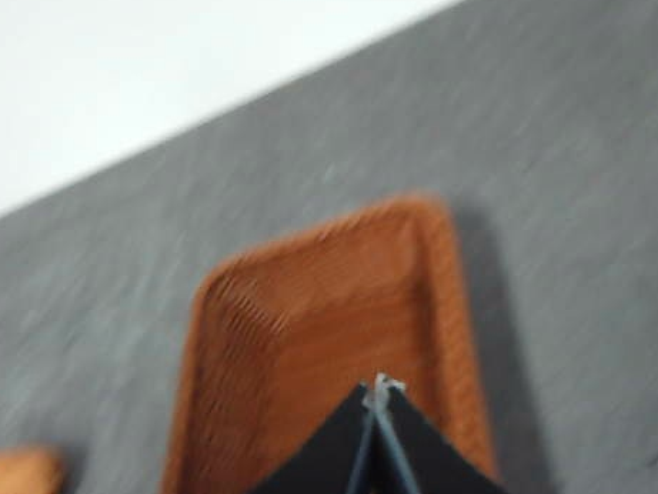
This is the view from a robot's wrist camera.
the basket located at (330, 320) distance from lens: 46.8 cm.
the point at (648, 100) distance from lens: 46.1 cm.
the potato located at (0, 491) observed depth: 47.3 cm.
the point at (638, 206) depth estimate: 41.1 cm.
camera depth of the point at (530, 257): 42.7 cm.
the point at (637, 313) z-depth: 36.7 cm.
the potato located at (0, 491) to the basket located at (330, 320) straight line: 26.3 cm.
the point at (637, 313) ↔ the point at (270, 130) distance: 43.0 cm.
